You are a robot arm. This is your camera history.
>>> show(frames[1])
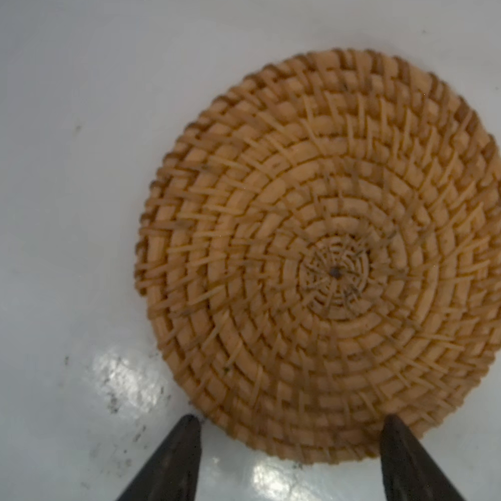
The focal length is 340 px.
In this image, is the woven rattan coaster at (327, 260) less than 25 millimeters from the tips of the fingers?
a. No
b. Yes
a
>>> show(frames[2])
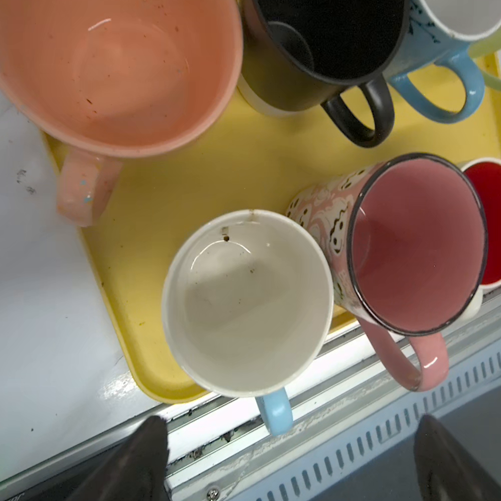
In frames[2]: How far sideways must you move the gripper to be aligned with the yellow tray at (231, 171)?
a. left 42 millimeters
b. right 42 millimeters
a
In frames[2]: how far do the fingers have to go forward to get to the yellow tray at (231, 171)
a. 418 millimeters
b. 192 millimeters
b
